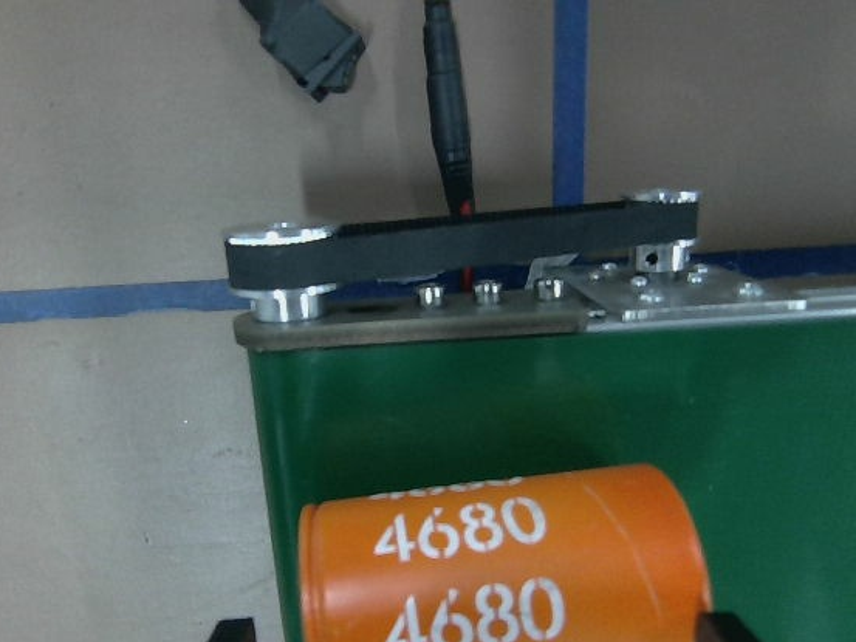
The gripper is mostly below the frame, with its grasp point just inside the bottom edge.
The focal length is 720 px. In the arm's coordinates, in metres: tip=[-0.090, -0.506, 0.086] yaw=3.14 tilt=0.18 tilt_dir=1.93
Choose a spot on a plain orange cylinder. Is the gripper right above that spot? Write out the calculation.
Plain orange cylinder: at (522, 587)
Spot straight below the gripper: (470, 631)
Offset right in the picture ≈ 0.009 m
Offset up in the picture ≈ 0.019 m
Picture right, in the arm's axes = (cos(yaw), sin(yaw)) = (cos(3.14), sin(3.14)) = (-1.000, 0.002)
Picture up, in the arm's axes = (-sin(yaw), cos(yaw)) = (-0.002, -1.000)
Move = offset right × picture right + offset up × picture up = 0.009 × (-1.000, 0.002) + 0.019 × (-0.002, -1.000) = (-0.009, -0.019) m
Target = tip + move = (-0.090, -0.506) + (-0.009, -0.019) = (-0.099, -0.525) m
Length of the move = √((-0.009)² + (-0.019)²) = 0.021 m
Lined up (within 0.02 m)? 0.021 ≥ 0.02, so no
